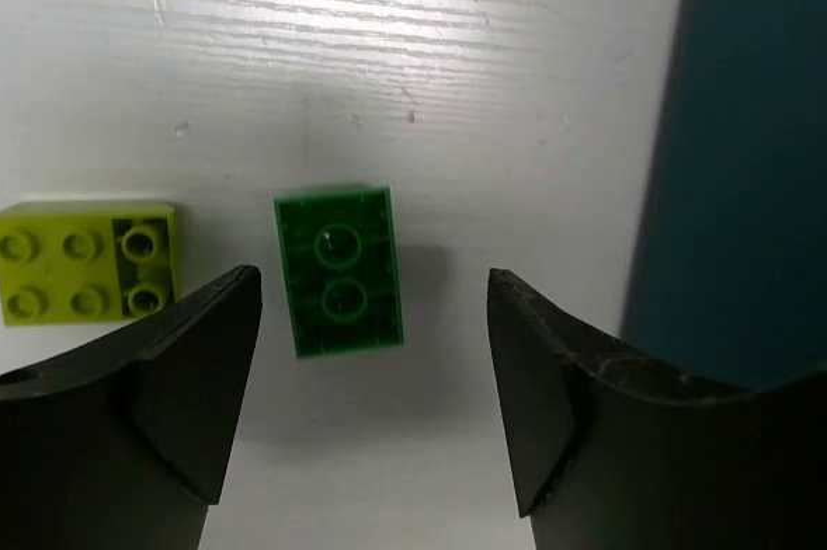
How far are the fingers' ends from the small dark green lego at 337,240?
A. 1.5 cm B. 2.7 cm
A

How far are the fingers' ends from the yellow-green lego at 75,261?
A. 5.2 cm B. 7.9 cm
B

